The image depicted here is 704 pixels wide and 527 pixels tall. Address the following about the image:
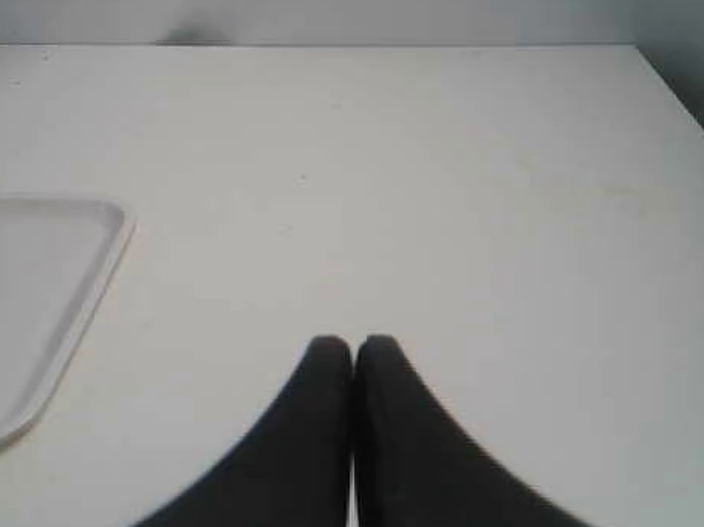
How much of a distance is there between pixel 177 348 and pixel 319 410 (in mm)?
299

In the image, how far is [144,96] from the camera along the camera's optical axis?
1.993 feet

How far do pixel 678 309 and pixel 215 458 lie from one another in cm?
25.2

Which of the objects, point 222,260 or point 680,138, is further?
point 680,138

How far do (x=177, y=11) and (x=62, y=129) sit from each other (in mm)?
183

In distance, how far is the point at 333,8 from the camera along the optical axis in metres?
0.681

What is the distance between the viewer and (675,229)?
470mm

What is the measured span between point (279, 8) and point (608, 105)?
29.9 centimetres

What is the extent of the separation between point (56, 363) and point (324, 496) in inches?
12.66

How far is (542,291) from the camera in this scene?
0.420m

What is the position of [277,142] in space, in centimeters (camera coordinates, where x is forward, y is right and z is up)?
(55.0, -5.4, 8.8)

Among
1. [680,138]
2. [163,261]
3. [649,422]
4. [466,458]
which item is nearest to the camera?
[466,458]

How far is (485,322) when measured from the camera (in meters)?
0.399

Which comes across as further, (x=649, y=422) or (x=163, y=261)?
(x=163, y=261)

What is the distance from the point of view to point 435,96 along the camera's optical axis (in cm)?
61.6

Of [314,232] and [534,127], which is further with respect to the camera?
[534,127]

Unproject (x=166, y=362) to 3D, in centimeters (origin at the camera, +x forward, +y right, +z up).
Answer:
(37.1, -9.0, -4.8)

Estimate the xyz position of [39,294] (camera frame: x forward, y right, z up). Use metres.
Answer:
(0.408, -0.167, -0.016)

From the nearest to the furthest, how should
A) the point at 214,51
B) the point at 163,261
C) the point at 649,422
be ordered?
the point at 649,422 → the point at 163,261 → the point at 214,51

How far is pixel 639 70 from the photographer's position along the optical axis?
66.7cm

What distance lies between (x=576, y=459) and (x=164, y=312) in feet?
0.695

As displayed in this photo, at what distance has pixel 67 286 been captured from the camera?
41.3 centimetres

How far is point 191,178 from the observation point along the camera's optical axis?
508mm
